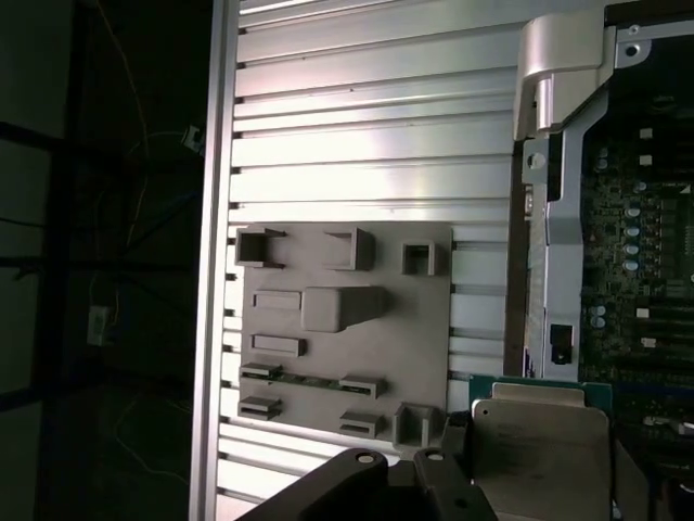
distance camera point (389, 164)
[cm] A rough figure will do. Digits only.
35
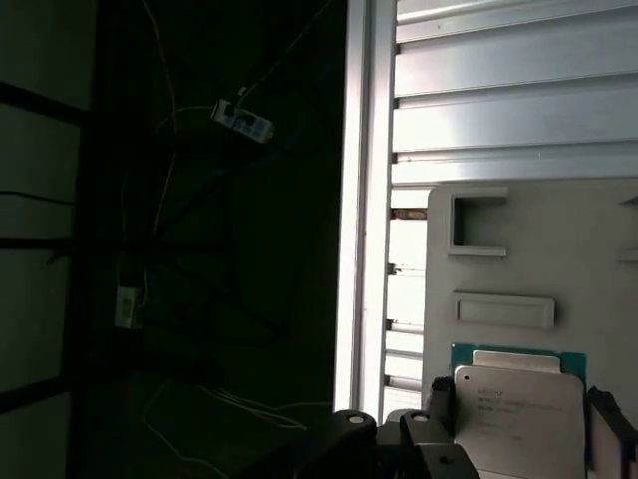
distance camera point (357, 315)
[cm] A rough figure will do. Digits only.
26
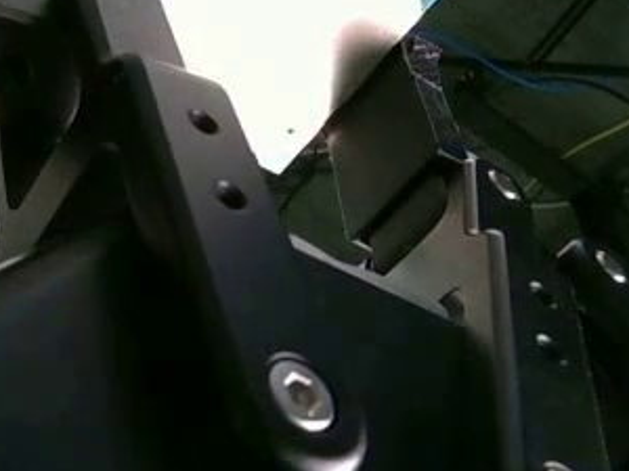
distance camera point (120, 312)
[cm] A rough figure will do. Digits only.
8
